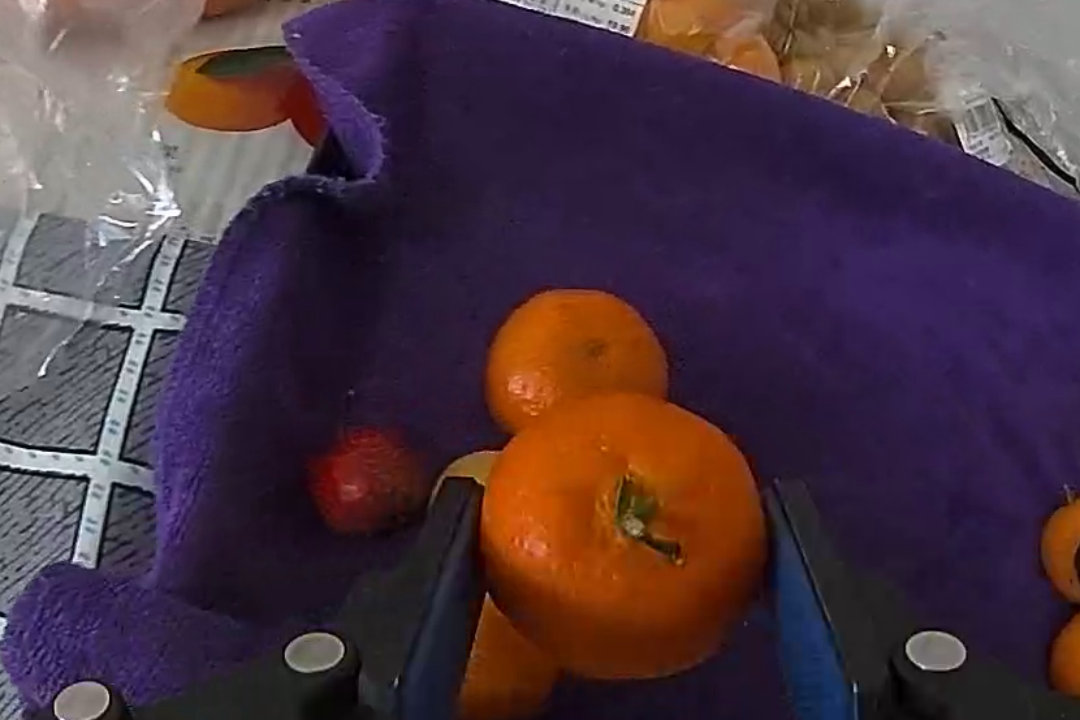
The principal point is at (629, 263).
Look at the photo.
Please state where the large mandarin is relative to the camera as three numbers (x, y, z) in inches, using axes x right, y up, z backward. (0.0, -1.3, -3.9)
